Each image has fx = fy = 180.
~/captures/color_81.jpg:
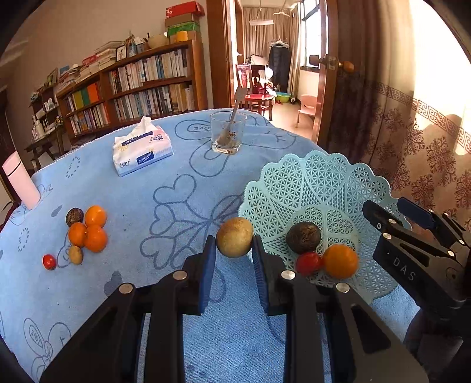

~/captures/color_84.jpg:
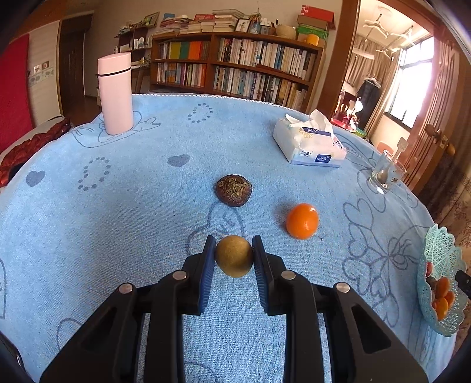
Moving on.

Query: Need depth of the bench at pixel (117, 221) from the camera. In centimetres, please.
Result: Approx. 16.3 centimeters.
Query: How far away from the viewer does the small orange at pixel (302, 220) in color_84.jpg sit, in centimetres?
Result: Approx. 17.7 centimeters.
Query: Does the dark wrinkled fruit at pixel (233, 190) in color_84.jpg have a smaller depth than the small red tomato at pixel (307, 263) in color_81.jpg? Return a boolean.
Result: False
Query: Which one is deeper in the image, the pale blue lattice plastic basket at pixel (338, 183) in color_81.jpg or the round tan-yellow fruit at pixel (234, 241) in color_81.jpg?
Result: The pale blue lattice plastic basket.
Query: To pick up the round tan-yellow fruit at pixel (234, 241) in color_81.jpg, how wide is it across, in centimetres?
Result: Approx. 2.4 centimeters.
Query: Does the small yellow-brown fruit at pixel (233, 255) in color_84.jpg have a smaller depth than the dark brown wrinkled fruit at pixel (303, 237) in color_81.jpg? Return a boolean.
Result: True
